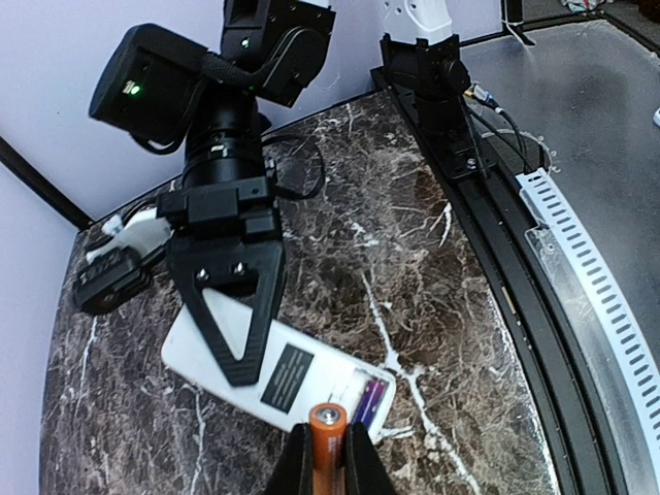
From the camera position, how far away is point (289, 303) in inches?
15.21

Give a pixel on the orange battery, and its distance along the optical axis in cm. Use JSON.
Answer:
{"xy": [328, 425], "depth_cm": 8.1}

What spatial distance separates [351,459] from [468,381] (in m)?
0.249

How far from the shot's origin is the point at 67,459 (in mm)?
367

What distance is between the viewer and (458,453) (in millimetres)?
249

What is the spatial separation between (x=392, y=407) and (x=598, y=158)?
0.378 metres

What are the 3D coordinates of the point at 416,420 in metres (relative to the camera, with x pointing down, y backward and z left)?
(0.149, -0.277, -0.083)

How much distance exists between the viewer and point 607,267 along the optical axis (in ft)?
0.891

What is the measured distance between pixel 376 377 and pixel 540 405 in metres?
0.177

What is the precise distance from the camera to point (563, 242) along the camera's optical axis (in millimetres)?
304

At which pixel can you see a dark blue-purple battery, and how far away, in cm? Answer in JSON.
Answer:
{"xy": [369, 400], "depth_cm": 18.2}

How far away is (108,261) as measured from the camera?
0.190 m

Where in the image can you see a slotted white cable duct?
(588,268)

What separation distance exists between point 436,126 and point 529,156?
0.405 ft

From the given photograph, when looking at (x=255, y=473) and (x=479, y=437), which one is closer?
(x=479, y=437)

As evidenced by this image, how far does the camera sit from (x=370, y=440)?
0.079 m

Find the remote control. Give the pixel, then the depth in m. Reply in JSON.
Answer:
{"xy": [237, 356], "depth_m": 0.182}

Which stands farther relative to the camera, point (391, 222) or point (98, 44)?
point (98, 44)

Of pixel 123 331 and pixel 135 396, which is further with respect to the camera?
pixel 123 331

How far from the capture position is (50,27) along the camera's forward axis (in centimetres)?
39.3

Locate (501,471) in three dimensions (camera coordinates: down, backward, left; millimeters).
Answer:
(184, -226, -149)
